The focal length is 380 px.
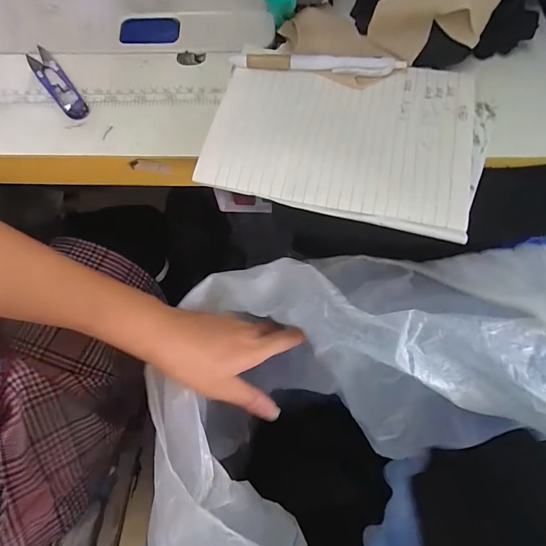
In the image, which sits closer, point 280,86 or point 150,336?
point 150,336

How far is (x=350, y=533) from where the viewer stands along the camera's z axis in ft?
1.902

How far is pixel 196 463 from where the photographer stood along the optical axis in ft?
1.021

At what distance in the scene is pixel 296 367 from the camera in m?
0.425

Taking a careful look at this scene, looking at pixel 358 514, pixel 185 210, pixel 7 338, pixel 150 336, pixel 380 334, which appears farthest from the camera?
pixel 358 514

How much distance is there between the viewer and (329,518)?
1.941 feet

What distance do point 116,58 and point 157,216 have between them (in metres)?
0.216

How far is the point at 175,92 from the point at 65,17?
0.462ft

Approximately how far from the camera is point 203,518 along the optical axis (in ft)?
0.988

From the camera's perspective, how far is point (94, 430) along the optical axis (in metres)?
0.399

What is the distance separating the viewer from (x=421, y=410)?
430 millimetres

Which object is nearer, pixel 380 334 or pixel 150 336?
pixel 150 336

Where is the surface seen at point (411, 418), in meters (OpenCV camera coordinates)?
(0.161, 0.169, 0.440)

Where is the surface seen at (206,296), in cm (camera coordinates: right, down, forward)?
(-6.1, 2.1, 34.5)

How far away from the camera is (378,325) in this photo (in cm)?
31.1

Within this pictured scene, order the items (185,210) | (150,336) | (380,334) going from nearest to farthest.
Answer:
(150,336), (380,334), (185,210)

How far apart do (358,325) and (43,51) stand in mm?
364

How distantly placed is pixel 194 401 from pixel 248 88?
26.6 centimetres

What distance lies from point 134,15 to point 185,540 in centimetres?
44.3

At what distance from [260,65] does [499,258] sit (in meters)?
0.272

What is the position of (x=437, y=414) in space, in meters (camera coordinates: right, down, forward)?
(0.186, 0.159, 0.427)

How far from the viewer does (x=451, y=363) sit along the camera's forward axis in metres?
0.329

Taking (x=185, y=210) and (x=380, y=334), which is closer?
(x=380, y=334)
